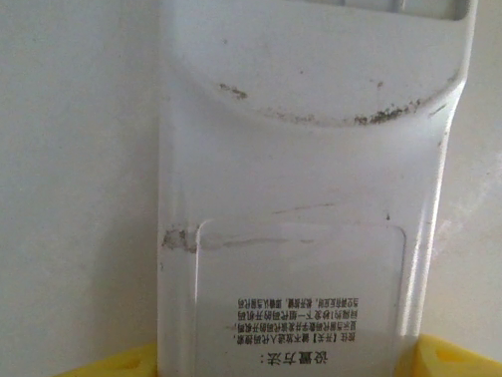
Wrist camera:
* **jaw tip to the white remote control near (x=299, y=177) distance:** 4.8cm
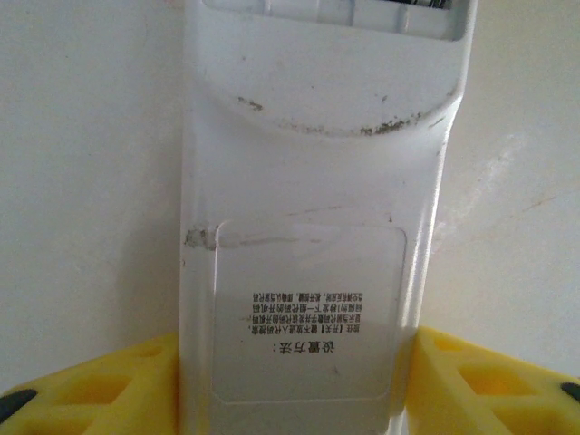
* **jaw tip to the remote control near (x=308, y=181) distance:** 4.9cm
